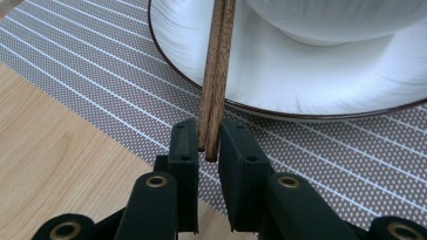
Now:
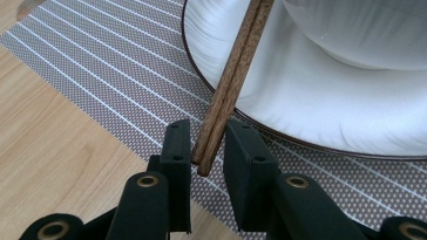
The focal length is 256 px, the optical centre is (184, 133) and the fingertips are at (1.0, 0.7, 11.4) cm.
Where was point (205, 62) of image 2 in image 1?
[172, 48]
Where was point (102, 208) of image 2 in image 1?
[82, 191]
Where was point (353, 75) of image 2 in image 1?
[312, 52]
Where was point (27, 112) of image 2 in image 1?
[7, 108]
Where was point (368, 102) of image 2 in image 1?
[327, 75]
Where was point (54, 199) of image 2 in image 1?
[35, 186]
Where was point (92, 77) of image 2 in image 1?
[68, 72]
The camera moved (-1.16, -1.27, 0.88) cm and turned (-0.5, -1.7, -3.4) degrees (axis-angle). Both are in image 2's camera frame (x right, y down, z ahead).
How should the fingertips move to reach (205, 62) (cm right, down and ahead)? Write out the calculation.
Match in image 1: (172, 48)
Lens distortion: small
Without the rotation = (172, 48) rotated by (0.5, 1.7, 3.4) degrees = (185, 45)
Shift in x = 185 - 205 = -20 px
Pixels from centre = 185 - 184 = 1 px
Depth = (focal length · move right - pixels from centre · move ahead) / shift = (256 · (-1.16) - 1 · 0.88) / (-20) = (-296.96 - 0.88) / (-20) = -297.84 / (-20) = 14.9 cm
Right of the camera = (x - centre x) · depth / focal length = (205 - 184) · 14.9 / 256 = 1.2 cm
Down from the camera = (y - centre y) · depth / focal length = (62 - 133) · 14.9 / 256 = -4.1 cm
Offset = (right, down, depth) - fingertips = (1.2, -4.1, 14.9) - (1.0, 0.7, 11.4) = (0.2, -4.8, 3.5) cm
Between the fingers? no
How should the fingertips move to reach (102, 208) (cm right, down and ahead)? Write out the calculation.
Match in image 1: (82, 191)
Lens distortion: small
Without the rotation = (82, 191) rotated by (0.5, 1.7, 3.4) degrees = (88, 182)
Shift in y = 182 - 208 = -26 px
Pixels from centre = 182 - 133 = 49 px
Depth = (focal length · move down - pixels from centre · move ahead) / shift = (256 · (-1.27) - 49 · 0.88) / (-26) = (-325.12 - 43.12) / (-26) = -368.24 / (-26) = 14.2 cm
Right of the camera = (x - centre x) · depth / focal length = (102 - 184) · 14.2 / 256 = -4.5 cm
Down from the camera = (y - centre y) · depth / focal length = (208 - 133) · 14.2 / 256 = 4.2 cm
Offset = (right, down, depth) - fingertips = (-4.5, 4.2, 14.2) - (1.0, 0.7, 11.4) = (-5.5, 3.5, 2.8) cm
Between the fingers? no
